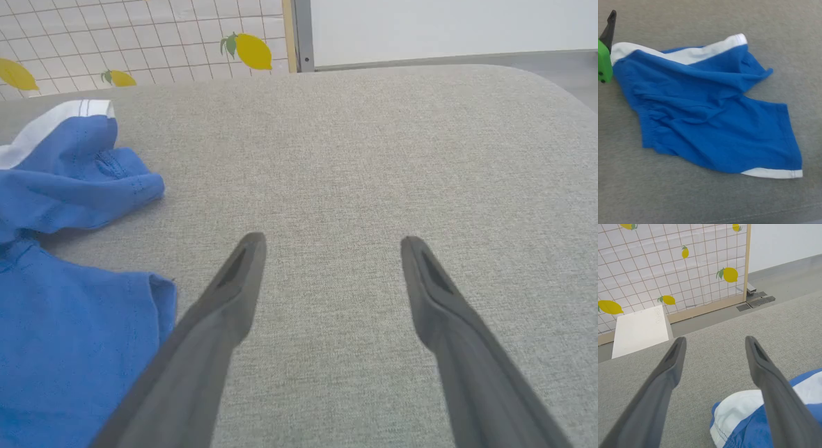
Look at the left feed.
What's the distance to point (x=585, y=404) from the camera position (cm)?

Around 15.3cm

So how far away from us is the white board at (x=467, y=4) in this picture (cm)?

Around 92.2cm

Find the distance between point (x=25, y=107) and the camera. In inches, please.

Around 14.6in

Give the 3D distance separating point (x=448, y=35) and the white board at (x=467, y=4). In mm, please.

Around 91mm

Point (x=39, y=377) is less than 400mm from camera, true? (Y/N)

Y

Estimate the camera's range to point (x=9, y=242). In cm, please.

Around 21.1cm

